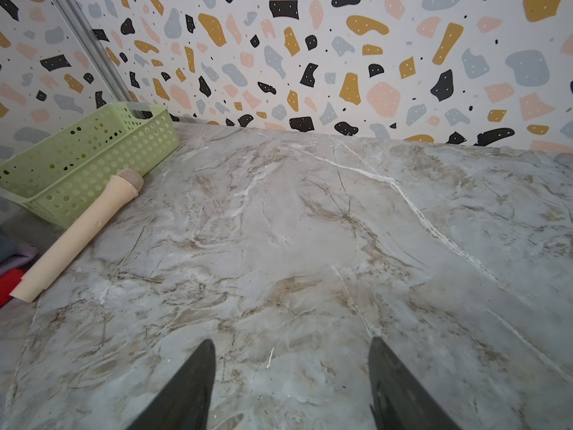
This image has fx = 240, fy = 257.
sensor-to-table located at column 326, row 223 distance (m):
0.339
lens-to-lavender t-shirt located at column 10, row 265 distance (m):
0.353
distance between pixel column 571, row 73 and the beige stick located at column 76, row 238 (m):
0.732
